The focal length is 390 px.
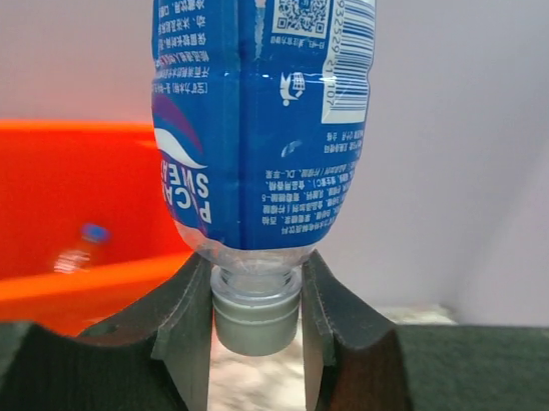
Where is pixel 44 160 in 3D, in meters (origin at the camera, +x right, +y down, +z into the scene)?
(-0.290, -0.057, 0.493)

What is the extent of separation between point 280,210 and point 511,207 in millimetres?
886

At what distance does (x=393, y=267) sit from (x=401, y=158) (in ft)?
0.888

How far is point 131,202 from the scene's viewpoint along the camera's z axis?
0.583m

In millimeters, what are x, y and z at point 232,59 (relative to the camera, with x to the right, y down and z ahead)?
(-9, -32, 85)

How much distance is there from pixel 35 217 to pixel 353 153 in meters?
0.537

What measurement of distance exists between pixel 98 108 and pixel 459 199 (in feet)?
2.204

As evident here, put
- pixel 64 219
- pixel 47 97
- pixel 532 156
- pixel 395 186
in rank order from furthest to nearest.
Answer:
1. pixel 532 156
2. pixel 395 186
3. pixel 64 219
4. pixel 47 97

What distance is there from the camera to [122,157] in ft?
1.777

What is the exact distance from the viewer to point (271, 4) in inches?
3.17

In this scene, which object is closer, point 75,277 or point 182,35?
point 182,35

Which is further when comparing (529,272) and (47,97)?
(529,272)

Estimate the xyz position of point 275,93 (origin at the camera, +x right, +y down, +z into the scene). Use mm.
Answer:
(0, -25, 86)

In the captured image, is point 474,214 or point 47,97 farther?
point 474,214

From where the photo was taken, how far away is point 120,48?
0.486 m

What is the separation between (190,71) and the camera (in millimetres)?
90

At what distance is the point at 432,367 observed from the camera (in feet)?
0.105

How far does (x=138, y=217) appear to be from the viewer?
599 millimetres

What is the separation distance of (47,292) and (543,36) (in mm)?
770

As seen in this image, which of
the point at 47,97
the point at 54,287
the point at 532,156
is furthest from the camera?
the point at 532,156

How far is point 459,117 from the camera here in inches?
26.50

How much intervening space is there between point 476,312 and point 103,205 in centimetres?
82.4

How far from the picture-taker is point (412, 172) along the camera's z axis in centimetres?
71.5
